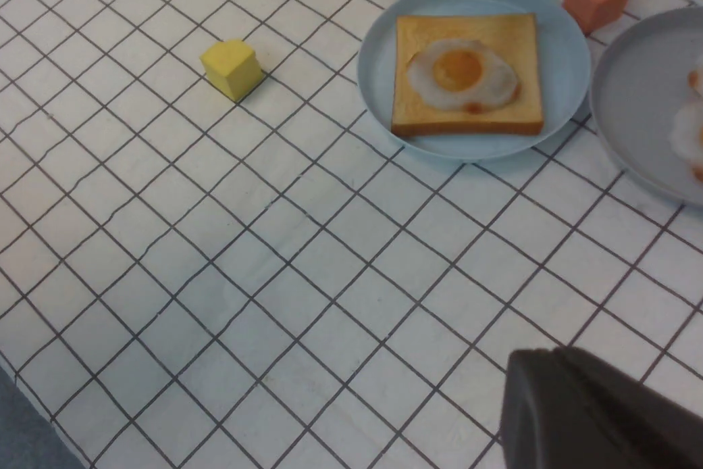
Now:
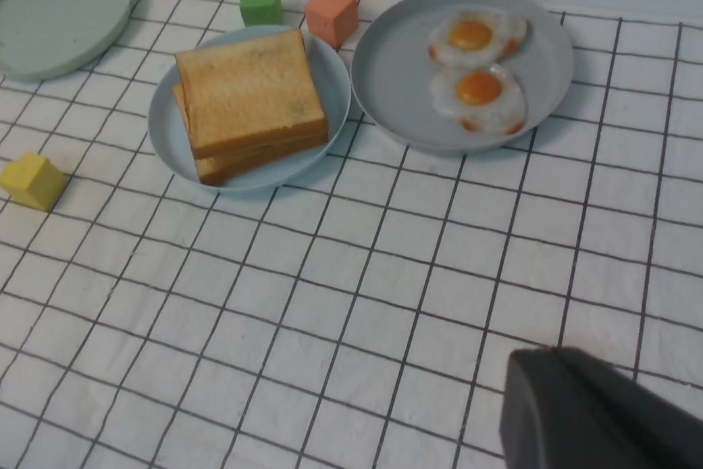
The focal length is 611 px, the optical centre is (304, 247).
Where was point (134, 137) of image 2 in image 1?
[340, 57]
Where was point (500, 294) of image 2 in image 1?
[660, 366]
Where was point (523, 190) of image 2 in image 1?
out of view
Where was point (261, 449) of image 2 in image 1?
[362, 411]
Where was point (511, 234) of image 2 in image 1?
[699, 309]
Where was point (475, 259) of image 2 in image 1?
[649, 319]
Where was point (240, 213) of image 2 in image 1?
[417, 176]
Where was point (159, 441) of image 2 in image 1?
[272, 363]
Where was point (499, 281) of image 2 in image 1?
[665, 353]
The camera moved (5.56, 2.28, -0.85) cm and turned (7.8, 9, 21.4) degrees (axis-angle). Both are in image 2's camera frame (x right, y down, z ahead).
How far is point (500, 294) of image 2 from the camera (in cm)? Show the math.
In image 1: (660, 366)
Lens distortion: small
With the camera's turn undone = (660, 366) rotated by (-7.8, -9, -21.4) degrees = (581, 325)
Disparity in x = 581 − 500 = 81 px
Pixels from centre = 581 − 304 = 277 px
Depth = (focal length × move right − pixels from centre × move ahead) ÷ disparity = (611 × 5.56 − 277 × (-0.85)) ÷ 81 = (3397.16 − (-235.45)) ÷ 81 = 3632.61 ÷ 81 = 44.8 cm
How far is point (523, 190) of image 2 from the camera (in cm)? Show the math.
In image 1: out of view, so can't triangulate
Depth by eye ≈ 48.4 cm
